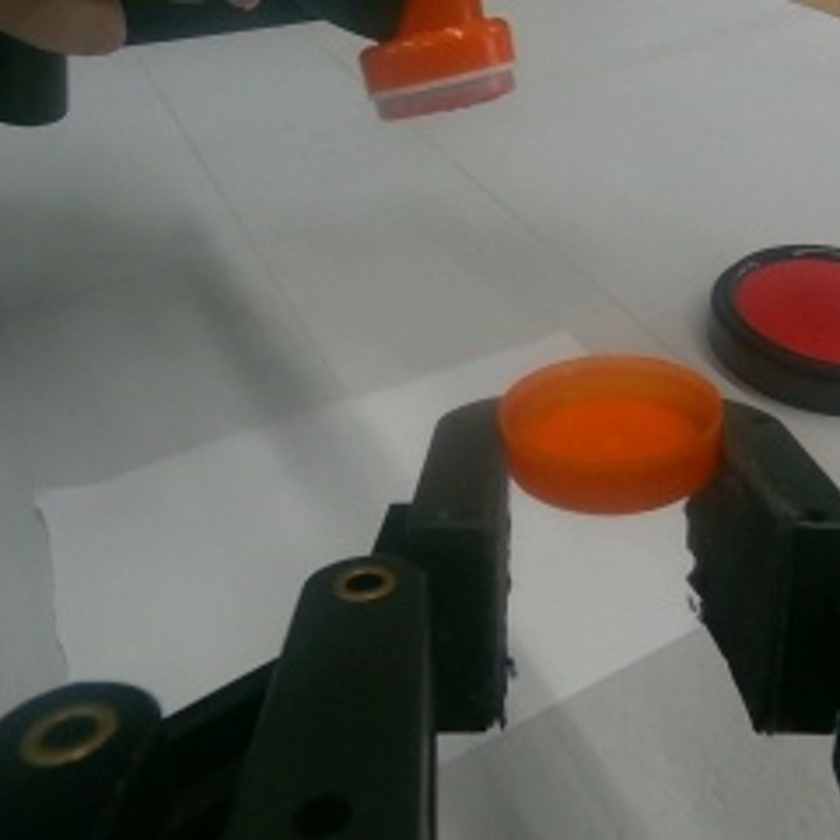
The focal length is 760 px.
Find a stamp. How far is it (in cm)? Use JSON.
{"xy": [442, 54], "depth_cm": 11.8}
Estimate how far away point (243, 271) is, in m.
0.261
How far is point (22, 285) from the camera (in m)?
0.255
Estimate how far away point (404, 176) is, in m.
0.311
